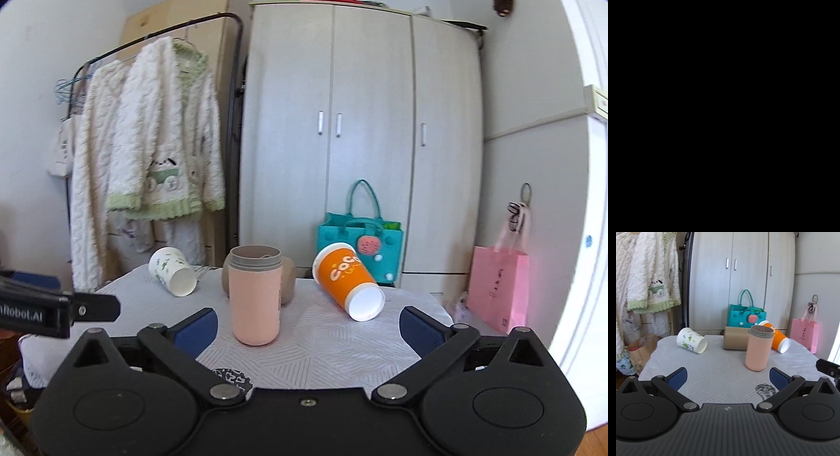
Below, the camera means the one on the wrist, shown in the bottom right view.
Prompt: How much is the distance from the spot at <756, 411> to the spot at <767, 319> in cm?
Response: Roughly 127 centimeters.

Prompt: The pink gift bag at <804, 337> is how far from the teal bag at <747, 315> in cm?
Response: Roughly 55 centimeters.

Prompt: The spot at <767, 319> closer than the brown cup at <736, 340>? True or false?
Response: False.

